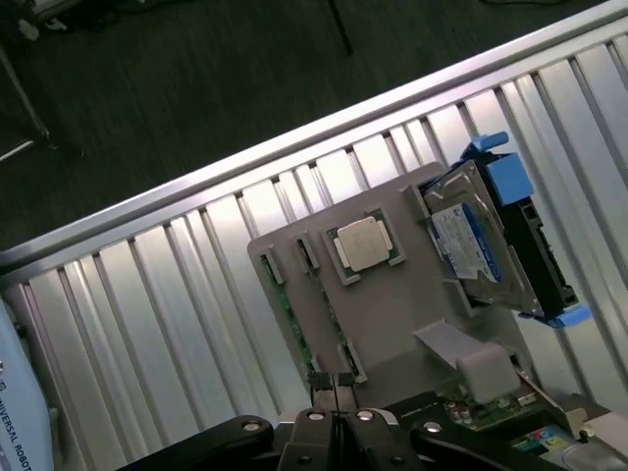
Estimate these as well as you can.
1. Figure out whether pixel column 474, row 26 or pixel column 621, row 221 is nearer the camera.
pixel column 621, row 221
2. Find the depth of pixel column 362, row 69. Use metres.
1.255
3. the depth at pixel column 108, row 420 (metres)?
0.381
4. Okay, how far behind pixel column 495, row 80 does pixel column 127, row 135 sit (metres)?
0.881
